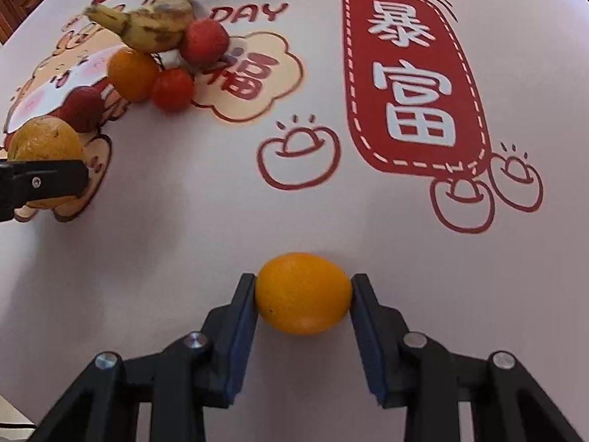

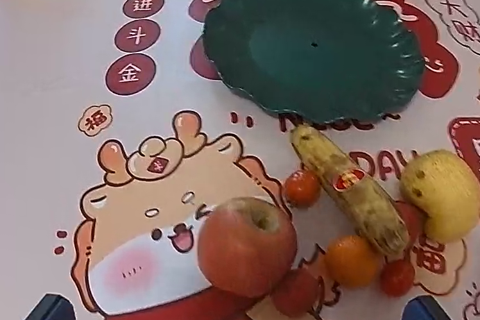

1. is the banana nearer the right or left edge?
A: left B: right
B
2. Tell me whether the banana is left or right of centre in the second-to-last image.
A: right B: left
B
